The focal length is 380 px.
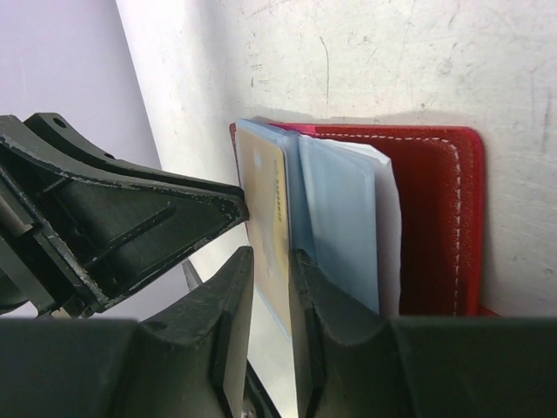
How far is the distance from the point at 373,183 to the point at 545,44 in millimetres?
43

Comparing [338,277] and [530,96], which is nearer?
[530,96]

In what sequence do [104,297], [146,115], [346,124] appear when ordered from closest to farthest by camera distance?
1. [346,124]
2. [104,297]
3. [146,115]

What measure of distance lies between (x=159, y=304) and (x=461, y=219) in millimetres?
750

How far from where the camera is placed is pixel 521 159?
70 millimetres

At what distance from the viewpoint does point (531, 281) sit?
0.246 feet

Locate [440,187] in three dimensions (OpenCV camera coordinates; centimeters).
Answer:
(3.7, -0.5, 8.7)

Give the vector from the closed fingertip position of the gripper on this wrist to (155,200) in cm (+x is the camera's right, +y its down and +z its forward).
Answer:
(-5.7, -2.2, 3.5)

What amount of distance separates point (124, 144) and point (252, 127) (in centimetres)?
55.3

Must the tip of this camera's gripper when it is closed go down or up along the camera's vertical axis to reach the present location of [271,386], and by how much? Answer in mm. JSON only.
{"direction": "down", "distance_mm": 139}

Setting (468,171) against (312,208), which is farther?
(312,208)

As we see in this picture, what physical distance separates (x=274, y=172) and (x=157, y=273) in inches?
3.33

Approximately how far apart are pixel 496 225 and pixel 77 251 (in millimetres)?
173

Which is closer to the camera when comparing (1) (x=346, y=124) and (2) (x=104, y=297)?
(1) (x=346, y=124)

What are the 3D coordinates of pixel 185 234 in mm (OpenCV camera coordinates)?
(-47, 13, 190)

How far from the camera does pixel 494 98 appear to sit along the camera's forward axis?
7.1cm

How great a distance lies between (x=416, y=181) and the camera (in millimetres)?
93

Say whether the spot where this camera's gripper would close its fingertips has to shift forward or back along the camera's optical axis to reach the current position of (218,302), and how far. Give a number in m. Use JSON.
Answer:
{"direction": "back", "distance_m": 0.062}

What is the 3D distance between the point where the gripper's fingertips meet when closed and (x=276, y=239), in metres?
0.011

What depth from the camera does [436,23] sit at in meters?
0.078

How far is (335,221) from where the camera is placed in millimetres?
116

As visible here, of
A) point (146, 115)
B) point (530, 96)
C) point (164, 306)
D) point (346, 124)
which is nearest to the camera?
point (530, 96)

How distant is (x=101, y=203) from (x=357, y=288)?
0.428 feet

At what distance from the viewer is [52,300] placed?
17.2 centimetres

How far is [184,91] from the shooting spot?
12.15 inches

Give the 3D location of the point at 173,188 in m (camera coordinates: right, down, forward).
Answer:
(-0.051, -0.010, 0.183)

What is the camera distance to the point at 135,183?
0.178 meters
